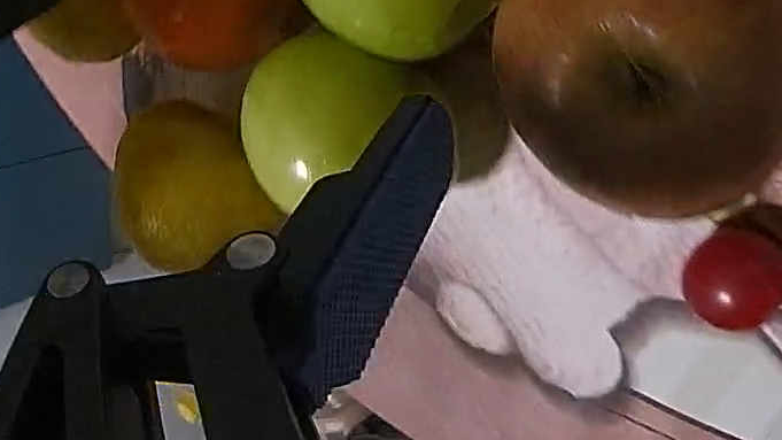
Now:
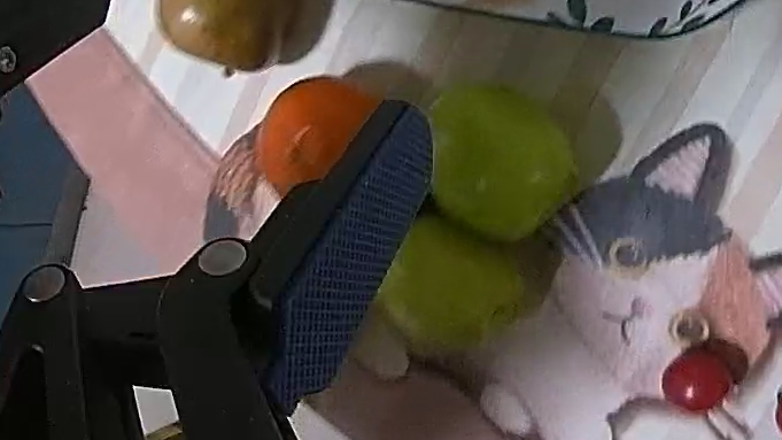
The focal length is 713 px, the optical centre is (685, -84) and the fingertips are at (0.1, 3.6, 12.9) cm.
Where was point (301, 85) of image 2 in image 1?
out of view
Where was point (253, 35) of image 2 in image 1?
out of view
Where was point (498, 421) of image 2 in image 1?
[464, 332]
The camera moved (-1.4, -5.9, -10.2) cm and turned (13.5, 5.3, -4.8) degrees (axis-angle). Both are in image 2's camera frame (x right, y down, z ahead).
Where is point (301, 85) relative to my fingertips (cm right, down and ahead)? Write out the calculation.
Match in image 1: out of view, so can't triangulate
Depth by eye ≈ 25.3 cm
Right of the camera ≈ -15.6 cm
Down from the camera ≈ 6.9 cm
Offset = (right, down, depth) − fingertips = (-15.6, 6.9, 25.3) − (0.1, 3.6, 12.9) = (-15.7, 3.3, 12.4) cm
Would the fingertips close on that exact spot? no
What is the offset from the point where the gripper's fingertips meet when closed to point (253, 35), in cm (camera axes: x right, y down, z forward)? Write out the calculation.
Match in image 1: out of view, so can't triangulate
Depth by eye ≈ 26.2 cm
Right of the camera ≈ -18.6 cm
Down from the camera ≈ 5.1 cm
Offset = (right, down, depth) − fingertips = (-18.6, 5.1, 26.2) − (0.1, 3.6, 12.9) = (-18.7, 1.5, 13.3) cm
Would the fingertips close on that exact spot? no
